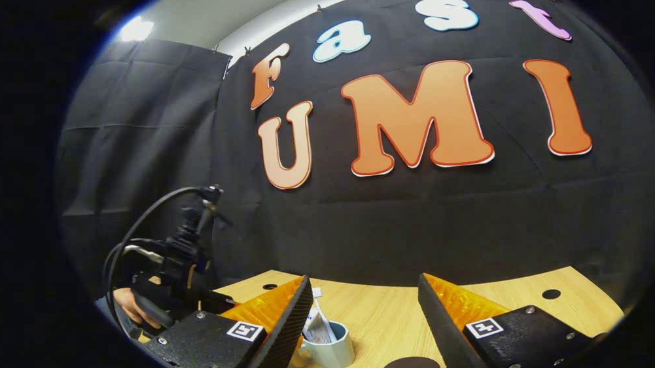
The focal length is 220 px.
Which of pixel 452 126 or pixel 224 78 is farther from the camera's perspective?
pixel 224 78

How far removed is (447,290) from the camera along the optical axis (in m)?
0.10

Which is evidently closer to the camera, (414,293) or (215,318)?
(215,318)

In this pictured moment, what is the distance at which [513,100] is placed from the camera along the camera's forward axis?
0.29 metres

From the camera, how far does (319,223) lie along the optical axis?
602 mm

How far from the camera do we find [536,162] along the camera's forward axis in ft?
0.90

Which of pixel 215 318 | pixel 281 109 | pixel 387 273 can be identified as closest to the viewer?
pixel 215 318

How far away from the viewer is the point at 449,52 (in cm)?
36.5

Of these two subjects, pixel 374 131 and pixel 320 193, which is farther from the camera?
pixel 320 193

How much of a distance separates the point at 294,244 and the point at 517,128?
0.73 meters

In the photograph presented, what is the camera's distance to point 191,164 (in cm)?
81.1

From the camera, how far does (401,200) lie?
464 mm

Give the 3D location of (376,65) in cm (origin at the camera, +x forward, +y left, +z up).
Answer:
(48.6, -12.1, 37.8)

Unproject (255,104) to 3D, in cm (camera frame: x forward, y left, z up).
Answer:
(79.3, 31.5, 37.6)

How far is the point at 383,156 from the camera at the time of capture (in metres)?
0.49

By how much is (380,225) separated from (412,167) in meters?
0.18

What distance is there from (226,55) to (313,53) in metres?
0.69

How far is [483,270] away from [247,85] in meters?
1.15

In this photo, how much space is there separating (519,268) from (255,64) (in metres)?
1.30

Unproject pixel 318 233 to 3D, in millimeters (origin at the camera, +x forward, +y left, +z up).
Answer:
(607, 30, -166)

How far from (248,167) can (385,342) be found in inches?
30.12

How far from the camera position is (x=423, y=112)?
42.1 cm

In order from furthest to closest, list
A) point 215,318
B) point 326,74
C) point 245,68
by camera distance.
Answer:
point 245,68 > point 326,74 > point 215,318
